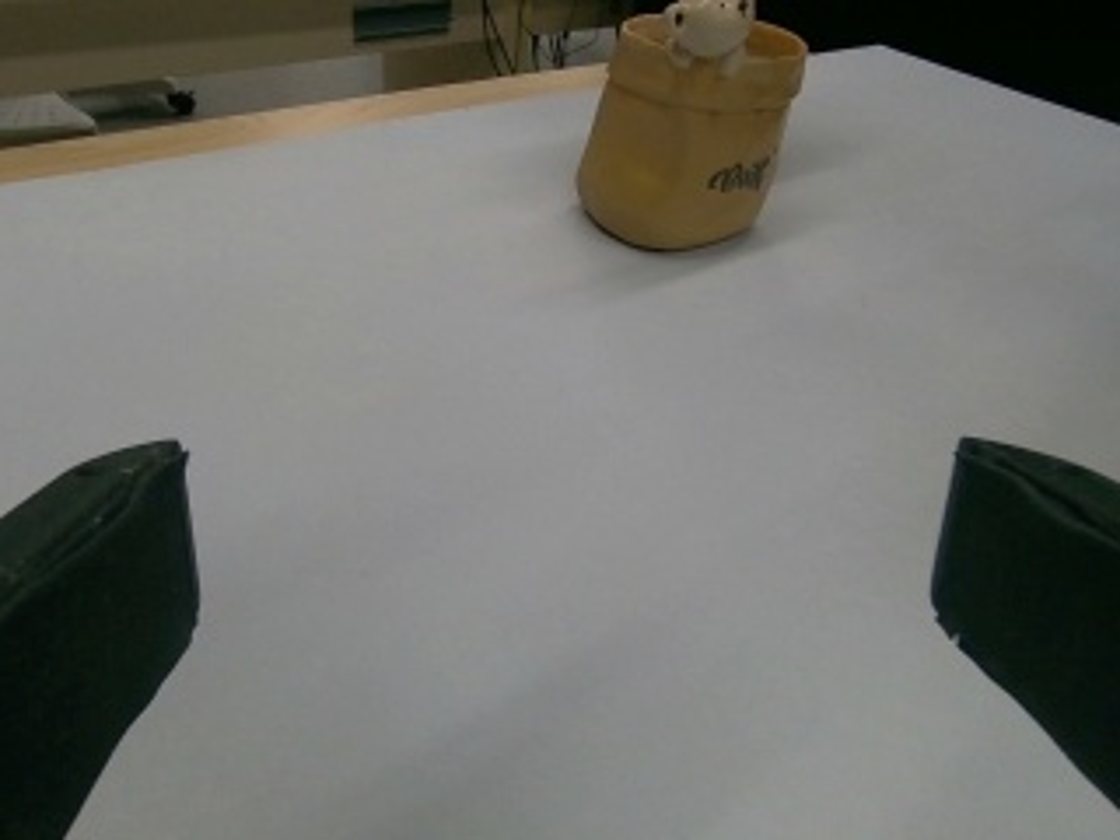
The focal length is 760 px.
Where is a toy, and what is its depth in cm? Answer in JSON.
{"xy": [712, 43], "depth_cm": 26.4}
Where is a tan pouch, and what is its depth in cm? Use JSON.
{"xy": [677, 173], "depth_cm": 29.9}
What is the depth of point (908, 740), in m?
0.164
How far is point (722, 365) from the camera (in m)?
0.265
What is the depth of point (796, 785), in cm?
15.5
